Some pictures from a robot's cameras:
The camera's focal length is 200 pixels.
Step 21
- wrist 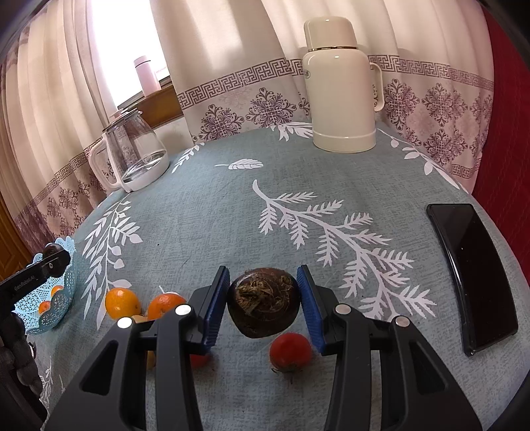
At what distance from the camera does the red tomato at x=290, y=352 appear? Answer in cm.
10.3 cm from the camera.
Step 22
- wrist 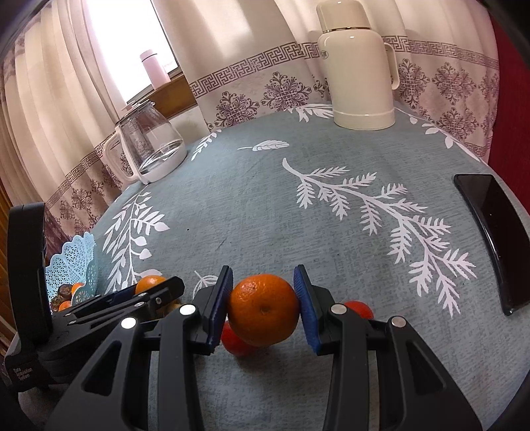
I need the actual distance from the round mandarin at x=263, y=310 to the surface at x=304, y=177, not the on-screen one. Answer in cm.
~18.8 cm
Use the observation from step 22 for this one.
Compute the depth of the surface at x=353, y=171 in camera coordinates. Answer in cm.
Close to 22.2 cm.
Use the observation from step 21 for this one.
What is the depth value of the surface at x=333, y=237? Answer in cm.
Maybe 18.9 cm.
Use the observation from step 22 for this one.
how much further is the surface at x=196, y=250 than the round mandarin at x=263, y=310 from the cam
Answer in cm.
About 12.9 cm.
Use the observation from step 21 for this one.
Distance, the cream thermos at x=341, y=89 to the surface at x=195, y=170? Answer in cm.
I get 32.0 cm.
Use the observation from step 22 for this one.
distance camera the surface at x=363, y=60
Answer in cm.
I'd say 21.9 cm.
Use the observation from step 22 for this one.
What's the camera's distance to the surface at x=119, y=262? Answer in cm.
That's 25.2 cm.
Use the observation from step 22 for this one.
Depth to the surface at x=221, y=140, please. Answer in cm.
Estimated at 46.1 cm.
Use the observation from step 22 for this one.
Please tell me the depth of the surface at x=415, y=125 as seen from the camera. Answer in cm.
Close to 25.7 cm.
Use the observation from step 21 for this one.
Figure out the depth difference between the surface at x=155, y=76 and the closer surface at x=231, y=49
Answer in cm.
It's 8.2 cm deeper.
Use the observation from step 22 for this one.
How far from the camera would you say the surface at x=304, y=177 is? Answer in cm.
Estimated at 24.3 cm.
